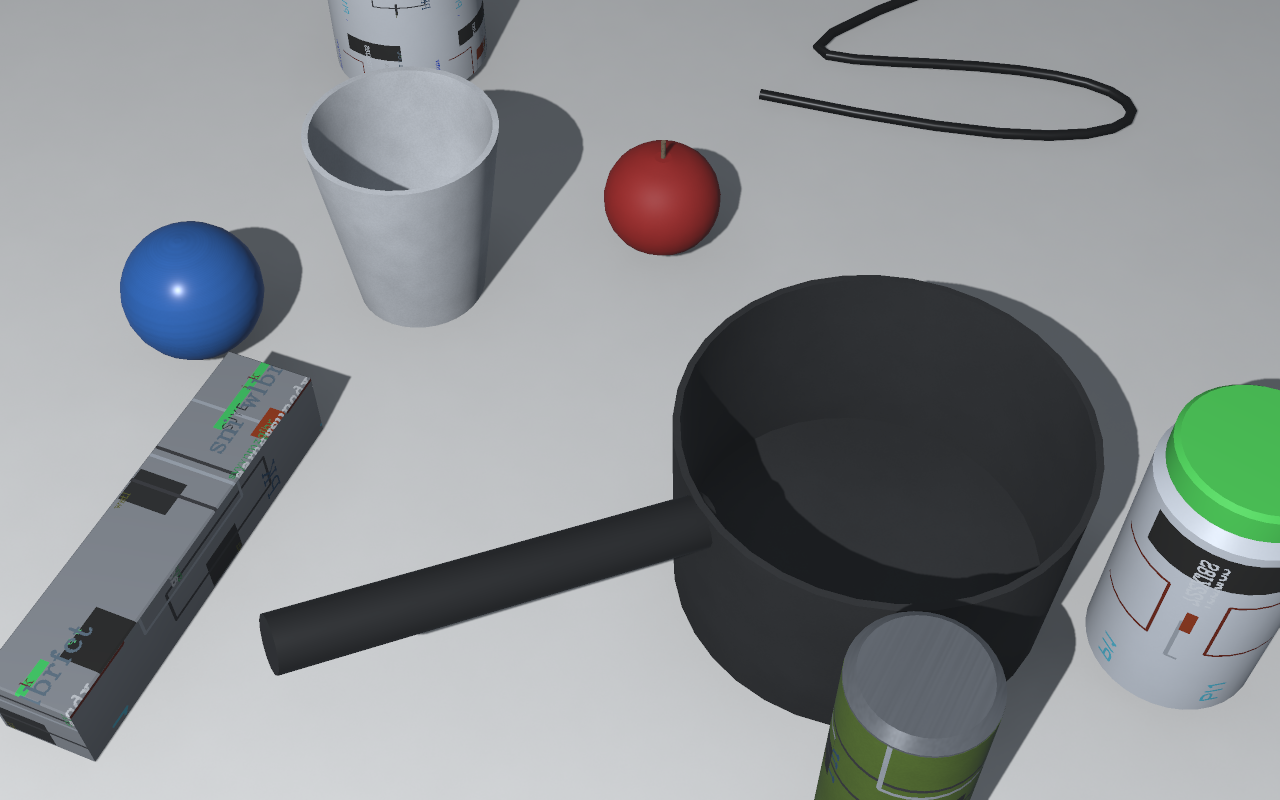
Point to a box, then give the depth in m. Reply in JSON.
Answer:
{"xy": [155, 556], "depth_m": 0.634}

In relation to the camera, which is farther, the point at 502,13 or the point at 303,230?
the point at 502,13

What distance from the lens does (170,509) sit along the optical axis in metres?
0.65

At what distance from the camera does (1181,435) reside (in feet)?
1.82

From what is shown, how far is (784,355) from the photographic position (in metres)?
0.69

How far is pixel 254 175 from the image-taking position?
2.759ft

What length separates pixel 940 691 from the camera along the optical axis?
0.49 m

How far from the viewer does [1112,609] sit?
619 millimetres

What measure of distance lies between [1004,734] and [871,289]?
195 millimetres

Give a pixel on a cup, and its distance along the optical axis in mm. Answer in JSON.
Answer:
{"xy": [401, 148], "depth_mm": 767}

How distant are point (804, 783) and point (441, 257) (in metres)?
0.30

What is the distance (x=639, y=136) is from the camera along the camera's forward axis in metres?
0.86

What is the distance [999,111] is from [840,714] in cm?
48.4

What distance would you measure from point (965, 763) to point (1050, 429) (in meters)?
0.20

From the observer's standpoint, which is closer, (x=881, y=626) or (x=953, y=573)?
(x=881, y=626)

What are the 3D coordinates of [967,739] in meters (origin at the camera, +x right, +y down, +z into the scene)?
(0.103, 0.106, 0.480)

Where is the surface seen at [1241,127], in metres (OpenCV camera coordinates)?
(0.342, -0.155, 0.873)

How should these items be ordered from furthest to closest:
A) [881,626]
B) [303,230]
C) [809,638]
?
[303,230] → [809,638] → [881,626]

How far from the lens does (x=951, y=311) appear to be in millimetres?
662
